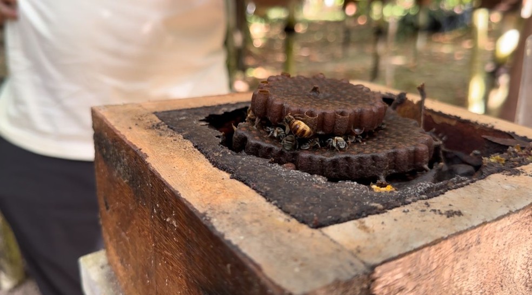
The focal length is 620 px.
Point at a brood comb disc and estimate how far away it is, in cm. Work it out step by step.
Location: (350, 160)
Opposite edges: (233, 147), (432, 152)
Size in the image = √((432 − 233)² + (152 − 147)²) = 199 px
True size ≈ 8.5 cm
Distance from the camera = focal length × true size ÷ size in the image = 620 × 8.5 ÷ 199 = 26.5 cm
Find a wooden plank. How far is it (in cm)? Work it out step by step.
Location: (230, 206)
Opposite edges: (98, 108), (356, 286)
Size in the image = √((356 − 98)² + (286 − 108)²) = 313 px
True size ≈ 10.6 cm
Distance from the camera = focal length × true size ÷ size in the image = 620 × 10.6 ÷ 313 = 21.0 cm
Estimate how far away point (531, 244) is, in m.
0.234
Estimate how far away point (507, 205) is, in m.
0.221
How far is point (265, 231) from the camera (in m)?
0.200
